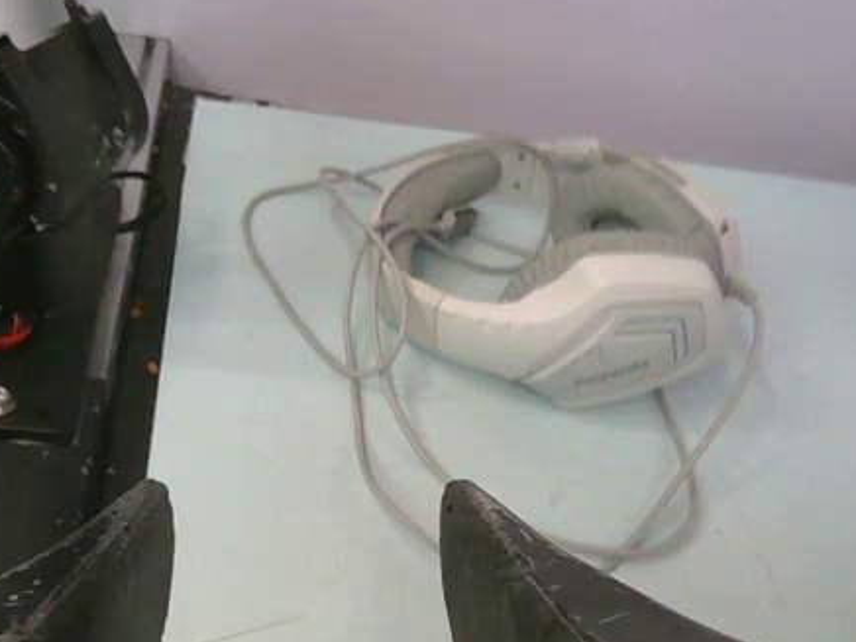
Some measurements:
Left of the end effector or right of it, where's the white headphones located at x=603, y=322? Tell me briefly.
It's right for the white headphones located at x=603, y=322.

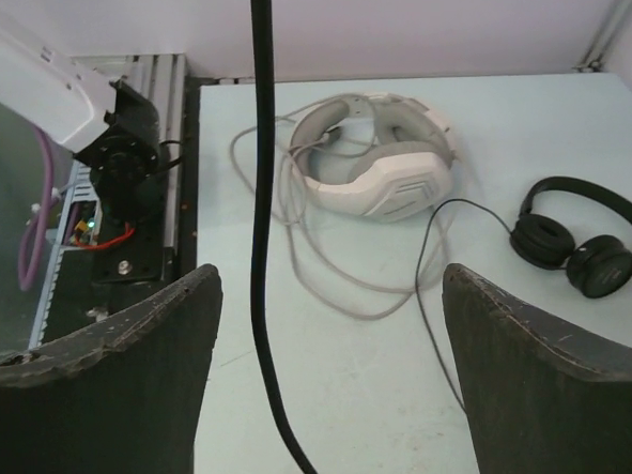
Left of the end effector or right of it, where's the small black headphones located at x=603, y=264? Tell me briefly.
It's right for the small black headphones located at x=603, y=264.

